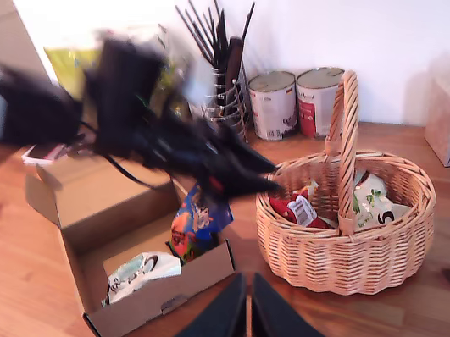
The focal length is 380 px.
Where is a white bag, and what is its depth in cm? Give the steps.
Pixel: (141, 274)
Edge pixels: (109, 285), (176, 257)
Size in the image = √((176 − 109)² + (285 − 257)²) = 73 px
Physical size ≈ 9.3 cm
Depth = focal length × physical size ÷ size in the image = 380 × 9.3 ÷ 73 = 48.4 cm
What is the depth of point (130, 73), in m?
0.33
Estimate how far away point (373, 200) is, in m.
0.50
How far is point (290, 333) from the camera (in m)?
0.09
